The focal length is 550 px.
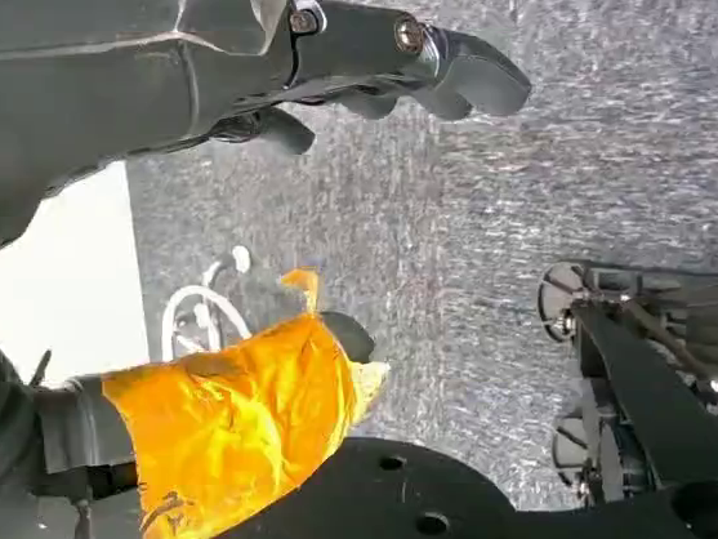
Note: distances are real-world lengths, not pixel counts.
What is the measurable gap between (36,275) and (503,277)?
1038 millimetres

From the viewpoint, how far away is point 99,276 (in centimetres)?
134.6

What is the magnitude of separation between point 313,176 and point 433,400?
0.412 m

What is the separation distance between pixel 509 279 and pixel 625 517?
0.510 metres

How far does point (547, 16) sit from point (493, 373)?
46.2 centimetres

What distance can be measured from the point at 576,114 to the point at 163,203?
95.3 cm

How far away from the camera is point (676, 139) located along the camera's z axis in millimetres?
543

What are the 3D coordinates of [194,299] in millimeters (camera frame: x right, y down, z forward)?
(-350, 64, 1191)

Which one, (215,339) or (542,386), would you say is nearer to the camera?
(542,386)

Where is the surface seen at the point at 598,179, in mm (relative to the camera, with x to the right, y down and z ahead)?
(269, -101, 605)

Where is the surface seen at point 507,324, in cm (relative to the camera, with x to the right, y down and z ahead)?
(19.9, 7.3, 73.3)

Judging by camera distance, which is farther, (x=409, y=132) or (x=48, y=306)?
(x=48, y=306)

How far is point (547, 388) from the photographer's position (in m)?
0.715

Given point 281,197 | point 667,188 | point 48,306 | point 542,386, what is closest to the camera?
point 667,188

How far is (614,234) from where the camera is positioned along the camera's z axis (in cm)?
60.7

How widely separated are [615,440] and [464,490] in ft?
0.608

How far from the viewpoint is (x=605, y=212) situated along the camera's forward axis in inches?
23.96

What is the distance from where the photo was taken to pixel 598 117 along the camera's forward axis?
59.1cm

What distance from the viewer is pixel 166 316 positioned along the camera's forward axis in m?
1.263

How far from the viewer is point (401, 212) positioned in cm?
81.4

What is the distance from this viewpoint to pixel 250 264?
1.095 meters

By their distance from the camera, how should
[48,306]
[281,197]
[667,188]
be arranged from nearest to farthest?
[667,188] → [281,197] → [48,306]
